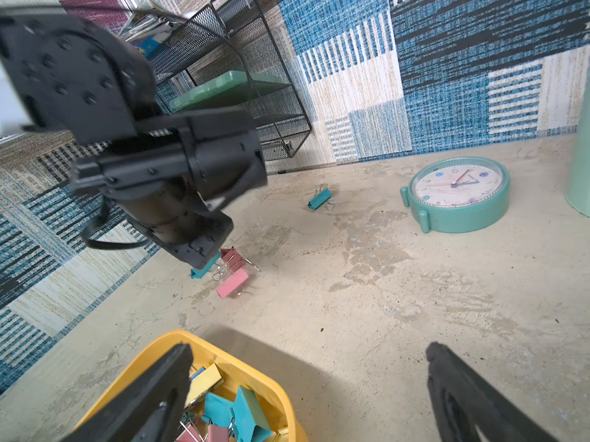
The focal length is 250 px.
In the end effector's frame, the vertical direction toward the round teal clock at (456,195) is down.
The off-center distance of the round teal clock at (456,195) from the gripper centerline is 202 mm right.
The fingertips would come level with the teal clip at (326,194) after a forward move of 436 mm.
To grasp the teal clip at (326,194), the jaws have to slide right.
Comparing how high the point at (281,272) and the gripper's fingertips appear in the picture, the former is higher.
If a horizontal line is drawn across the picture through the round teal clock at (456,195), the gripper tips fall below it.
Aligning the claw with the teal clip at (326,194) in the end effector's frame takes 33 mm right and 105 mm down.
